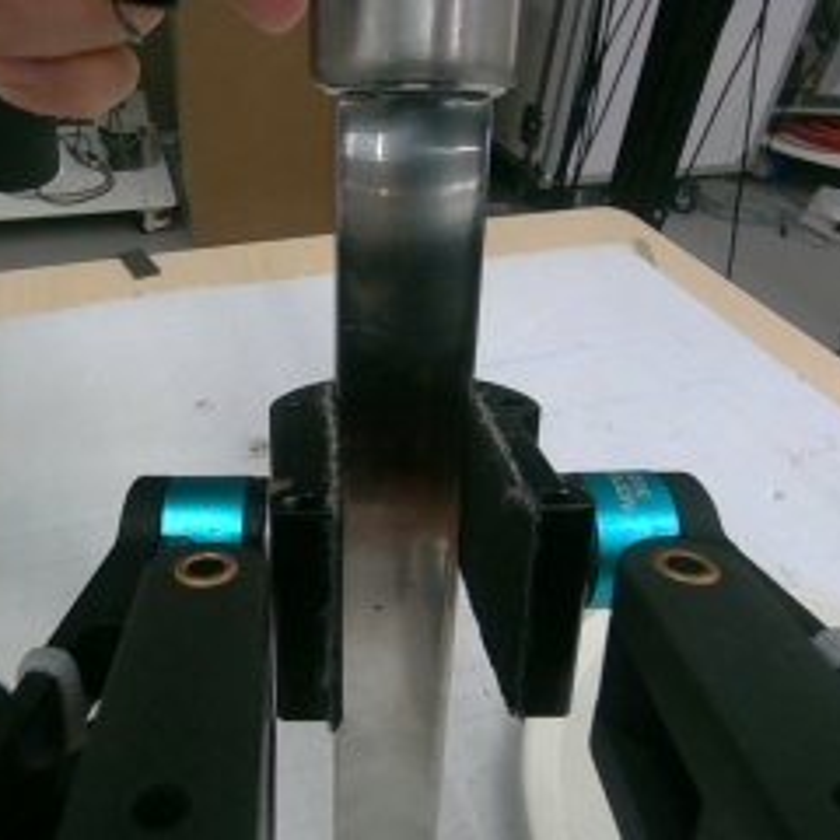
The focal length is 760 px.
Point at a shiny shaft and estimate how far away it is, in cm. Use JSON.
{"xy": [414, 134], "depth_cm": 7.7}
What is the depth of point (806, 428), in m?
0.43
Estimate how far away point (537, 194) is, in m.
2.12
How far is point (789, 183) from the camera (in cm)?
250.9
